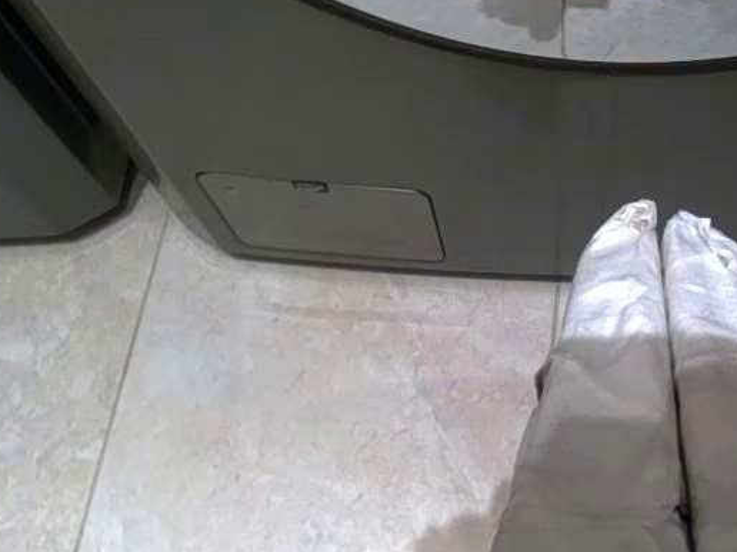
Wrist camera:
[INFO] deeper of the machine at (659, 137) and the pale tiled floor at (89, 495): The pale tiled floor.
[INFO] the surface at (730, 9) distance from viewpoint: 43.6 cm.
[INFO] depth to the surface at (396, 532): 71.5 cm.
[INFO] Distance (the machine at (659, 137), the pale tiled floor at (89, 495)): 50.4 cm.
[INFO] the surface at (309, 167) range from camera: 65.4 cm.
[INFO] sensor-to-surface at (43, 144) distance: 74.0 cm.
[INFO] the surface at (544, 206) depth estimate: 65.1 cm.
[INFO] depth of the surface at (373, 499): 72.9 cm.
